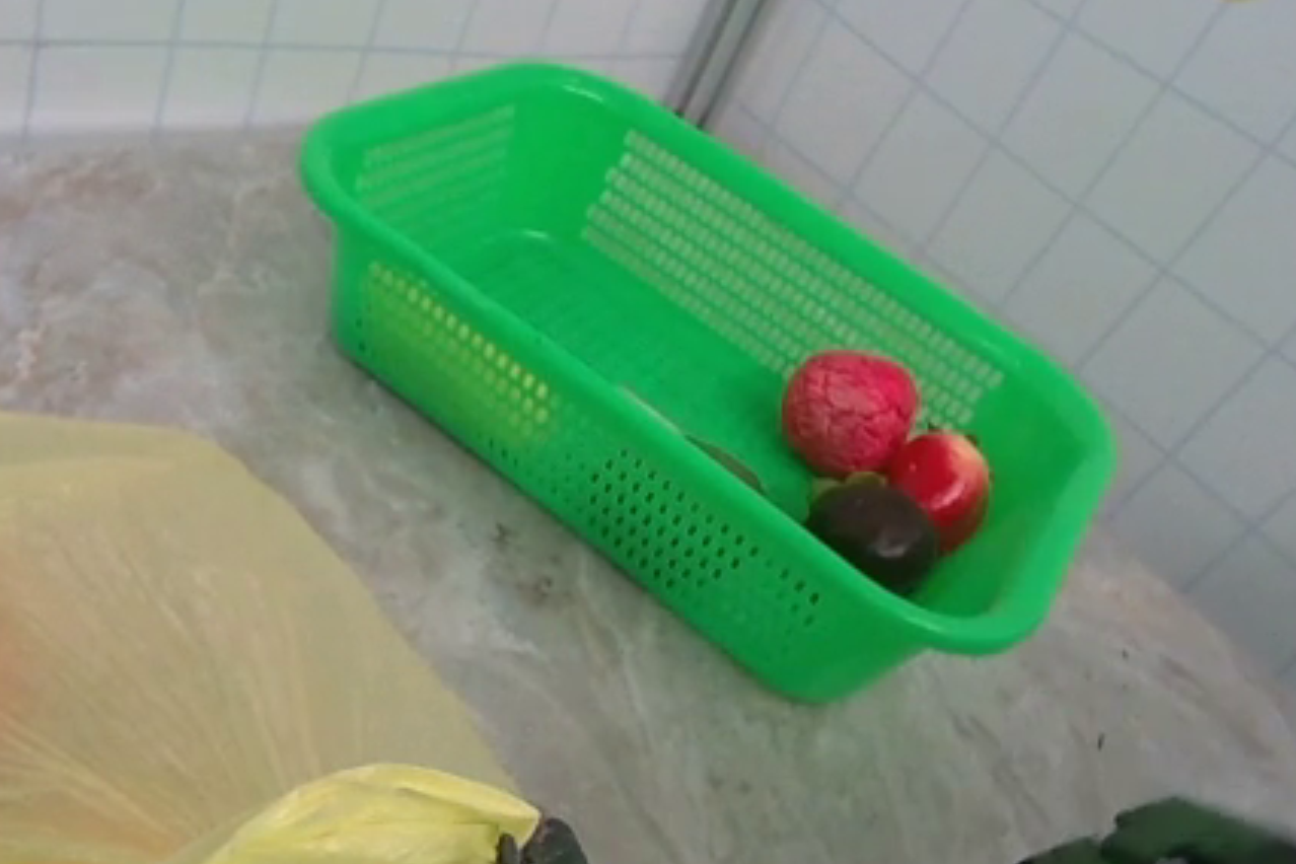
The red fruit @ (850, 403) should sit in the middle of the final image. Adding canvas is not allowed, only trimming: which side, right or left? left
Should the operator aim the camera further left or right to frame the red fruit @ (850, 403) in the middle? right
